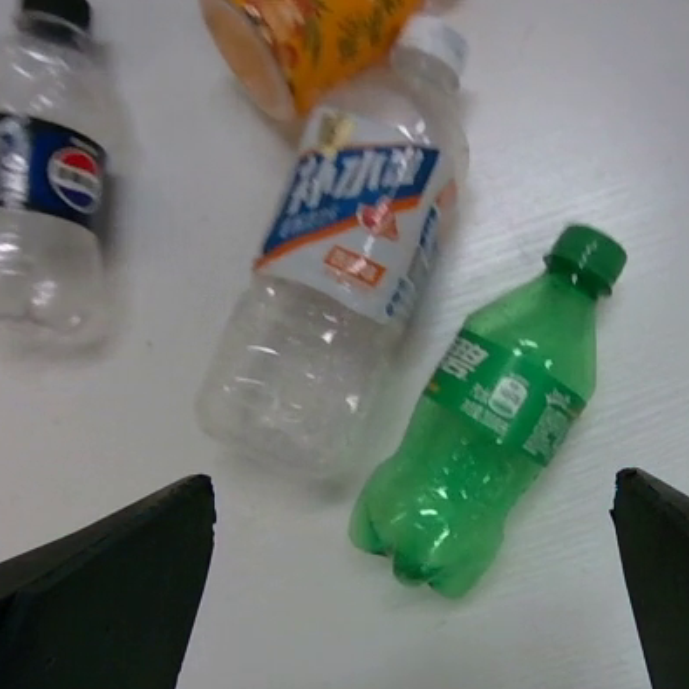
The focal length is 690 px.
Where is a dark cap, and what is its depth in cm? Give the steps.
Position in the image: (583, 253)
Edge pixels: (557, 242), (619, 273)
Size in pixels = √((619 − 557)² + (273 − 242)²) = 69 px
True size ≈ 2.9 cm
Distance = focal length × true size ÷ size in pixels = 690 × 2.9 ÷ 69 = 29.0 cm
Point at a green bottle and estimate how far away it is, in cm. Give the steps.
Position in the image: (513, 381)
Edge pixels: (397, 576), (602, 234)
Size in pixels = √((602 − 397)² + (576 − 234)²) = 399 px
True size ≈ 16.1 cm
Distance = focal length × true size ÷ size in pixels = 690 × 16.1 ÷ 399 = 27.8 cm
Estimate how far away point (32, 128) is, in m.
0.285
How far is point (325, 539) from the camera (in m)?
0.322
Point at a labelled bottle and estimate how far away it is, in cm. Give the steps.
Position in the image: (347, 259)
Edge pixels: (264, 461), (440, 21)
Size in pixels = √((440 − 264)² + (461 − 21)²) = 474 px
True size ≈ 19.7 cm
Distance = focal length × true size ÷ size in pixels = 690 × 19.7 ÷ 474 = 28.7 cm
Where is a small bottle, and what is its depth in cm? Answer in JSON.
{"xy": [21, 262], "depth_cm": 28.8}
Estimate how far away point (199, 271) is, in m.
0.332
